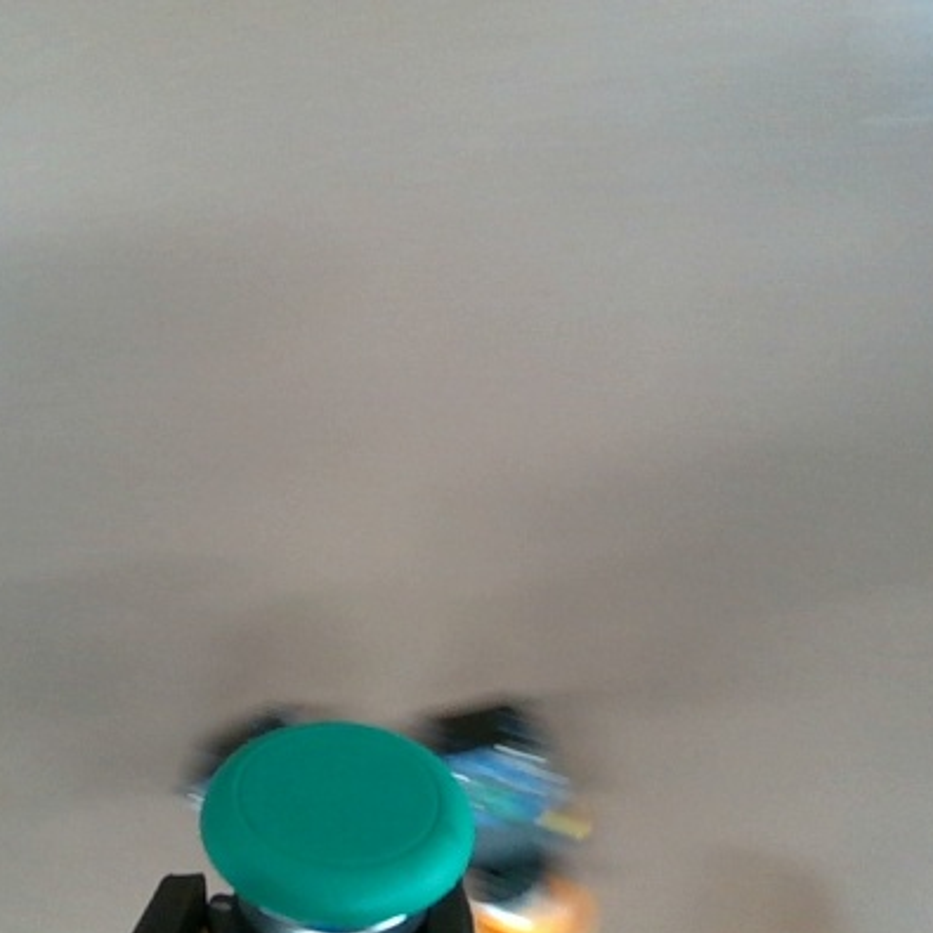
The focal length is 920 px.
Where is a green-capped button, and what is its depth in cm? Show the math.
Position in the image: (338, 825)
Endpoints: (201, 826), (471, 826)
Span in pixels = 471 - 201 = 270 px
True span: about 4.0 cm
Depth = focal length * true span / span in pixels = 920 * 4.0 / 270 = 13.6 cm
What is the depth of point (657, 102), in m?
0.22
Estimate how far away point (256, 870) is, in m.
0.13
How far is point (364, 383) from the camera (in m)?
0.25
